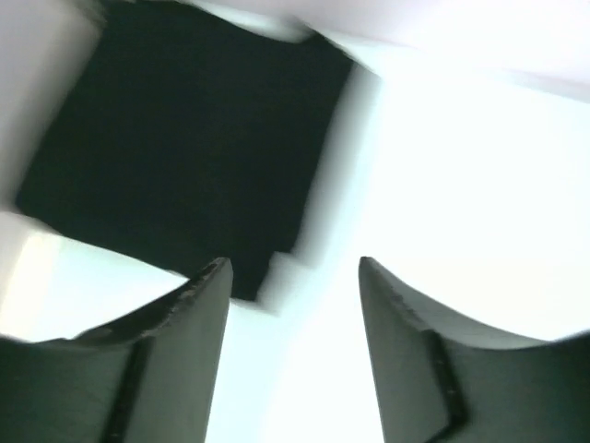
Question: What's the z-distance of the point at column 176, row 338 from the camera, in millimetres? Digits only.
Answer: 83

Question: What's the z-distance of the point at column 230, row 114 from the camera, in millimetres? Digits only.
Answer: 328

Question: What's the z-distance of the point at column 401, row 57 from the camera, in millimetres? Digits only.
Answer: 335

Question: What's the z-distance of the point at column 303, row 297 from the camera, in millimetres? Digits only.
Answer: 316

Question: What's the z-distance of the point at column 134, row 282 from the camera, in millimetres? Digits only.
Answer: 323

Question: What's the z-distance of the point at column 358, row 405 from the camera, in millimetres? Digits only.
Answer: 305

